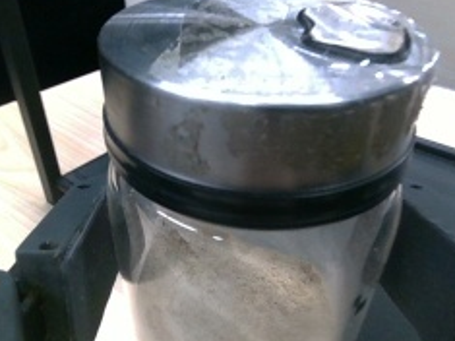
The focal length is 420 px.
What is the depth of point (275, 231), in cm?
5.7
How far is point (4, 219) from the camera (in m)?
0.241
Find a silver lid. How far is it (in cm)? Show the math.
Location: (268, 78)
Opposite edges: (105, 90), (424, 90)
Span in the image = 424 − 105 = 319 px
True span ≈ 4.2 cm
Distance from the camera = focal length × true span / span in the image = 420 × 4.2 / 319 = 5.5 cm
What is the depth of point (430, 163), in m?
0.273
